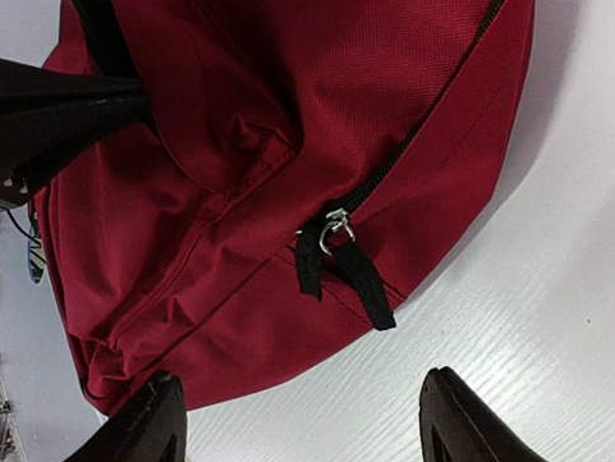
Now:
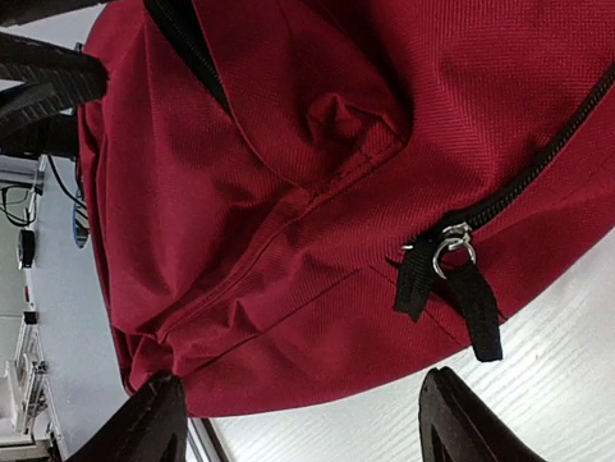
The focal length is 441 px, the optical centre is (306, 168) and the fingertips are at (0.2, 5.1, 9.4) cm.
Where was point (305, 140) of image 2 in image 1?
[217, 154]
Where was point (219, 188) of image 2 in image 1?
[151, 199]
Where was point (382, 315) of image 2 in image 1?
[295, 299]
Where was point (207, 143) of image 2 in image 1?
[140, 163]
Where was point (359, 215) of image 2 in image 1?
[263, 211]
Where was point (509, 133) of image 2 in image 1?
[371, 134]
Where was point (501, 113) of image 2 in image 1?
[364, 119]
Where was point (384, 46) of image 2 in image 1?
[278, 76]
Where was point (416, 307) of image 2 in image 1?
[314, 284]
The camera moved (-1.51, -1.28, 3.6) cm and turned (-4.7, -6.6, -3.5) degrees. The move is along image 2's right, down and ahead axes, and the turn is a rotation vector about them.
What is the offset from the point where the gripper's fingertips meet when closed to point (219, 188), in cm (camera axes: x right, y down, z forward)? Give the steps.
Match in image 1: (151, 199)
Lens distortion: small
Without the rotation = (151, 199) rotated by (4.7, 6.6, 3.5) degrees = (206, 155)
Shift in y = 155 - 188 = -33 px
Pixels from centre = 155 - 168 = -13 px
Depth = (focal length * move down - pixels from centre * move ahead) / shift = (441 * (-1.28) - (-13) * 3.6) / (-33) = (-564.48 - (-46.8)) / (-33) = -517.68 / (-33) = 15.7 cm
Right of the camera = (x - centre x) * depth / focal length = (219 - 306) * 15.7 / 441 = -3.1 cm
Down from the camera = (y - centre y) * depth / focal length = (188 - 168) * 15.7 / 441 = 0.7 cm
Offset = (right, down, depth) - fingertips = (-3.1, 0.7, 15.7) - (0.2, 5.1, 9.4) = (-3.3, -4.4, 6.3) cm
Between the fingers? no
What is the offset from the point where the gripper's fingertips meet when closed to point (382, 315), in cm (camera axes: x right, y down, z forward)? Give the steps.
Match in image 1: (295, 299)
Lens distortion: small
Without the rotation = (295, 299) rotated by (4.7, 6.6, 3.5) degrees = (339, 261)
Shift in y = 261 - 315 = -54 px
Pixels from centre = 261 - 168 = 93 px
Depth = (focal length * move down - pixels from centre * move ahead) / shift = (441 * (-1.28) - 93 * 3.6) / (-54) = (-564.48 - 334.8) / (-54) = -899.28 / (-54) = 16.7 cm
Right of the camera ≈ 3.0 cm
Down from the camera ≈ 5.8 cm
Offset = (right, down, depth) - fingertips = (3.0, 5.8, 16.7) - (0.2, 5.1, 9.4) = (2.8, 0.7, 7.3) cm
Between the fingers? no
